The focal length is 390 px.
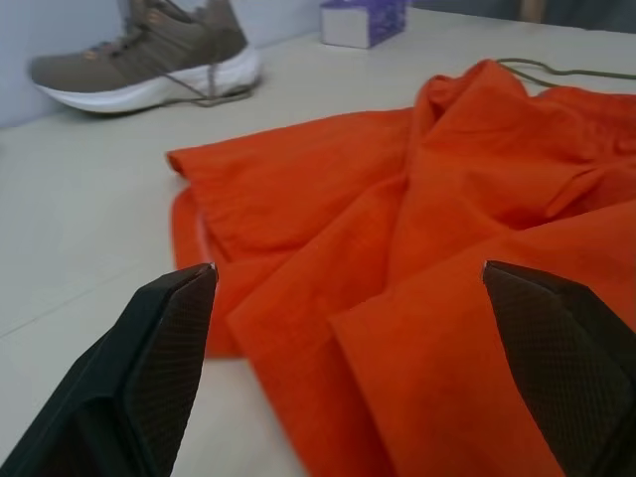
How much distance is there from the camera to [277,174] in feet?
0.959

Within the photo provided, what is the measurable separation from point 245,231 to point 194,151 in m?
0.110

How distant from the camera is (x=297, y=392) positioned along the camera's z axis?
0.150 m

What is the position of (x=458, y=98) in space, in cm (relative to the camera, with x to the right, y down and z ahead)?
(10.1, -10.3, 28.1)

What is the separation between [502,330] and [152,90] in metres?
0.494

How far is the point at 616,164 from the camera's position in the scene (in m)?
0.240

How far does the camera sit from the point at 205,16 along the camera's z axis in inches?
18.19

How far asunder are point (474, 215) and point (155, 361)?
177 millimetres

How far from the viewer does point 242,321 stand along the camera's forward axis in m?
0.171

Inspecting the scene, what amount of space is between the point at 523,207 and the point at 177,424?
0.211 meters

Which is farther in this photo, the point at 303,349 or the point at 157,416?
the point at 303,349

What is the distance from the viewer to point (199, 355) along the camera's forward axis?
0.295 feet

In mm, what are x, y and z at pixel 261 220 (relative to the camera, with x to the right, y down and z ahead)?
(-36, -14, 258)

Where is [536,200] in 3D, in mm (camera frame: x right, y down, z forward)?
(123, -24, 221)

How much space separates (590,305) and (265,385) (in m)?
0.117

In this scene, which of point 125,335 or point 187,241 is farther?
point 187,241

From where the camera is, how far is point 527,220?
0.220 m

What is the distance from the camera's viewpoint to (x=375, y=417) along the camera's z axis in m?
0.120

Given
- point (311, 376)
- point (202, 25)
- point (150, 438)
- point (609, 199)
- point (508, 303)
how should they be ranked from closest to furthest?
point (150, 438)
point (508, 303)
point (311, 376)
point (609, 199)
point (202, 25)

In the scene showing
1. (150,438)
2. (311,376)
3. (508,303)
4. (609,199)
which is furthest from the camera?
(609,199)

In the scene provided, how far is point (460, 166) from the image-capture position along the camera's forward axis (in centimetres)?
24.4

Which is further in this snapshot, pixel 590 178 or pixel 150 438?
pixel 590 178
